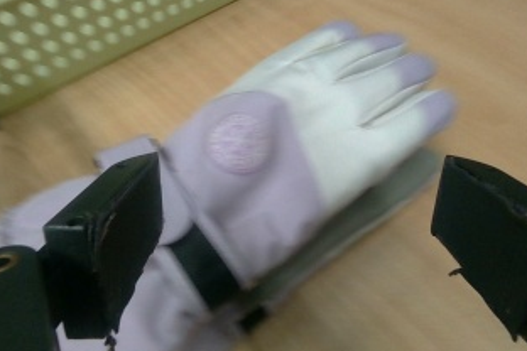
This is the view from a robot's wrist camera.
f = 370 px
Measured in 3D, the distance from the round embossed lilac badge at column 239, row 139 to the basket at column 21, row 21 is 0.19 m.
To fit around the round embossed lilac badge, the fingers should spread 0.03 m.
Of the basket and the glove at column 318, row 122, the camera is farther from the basket.
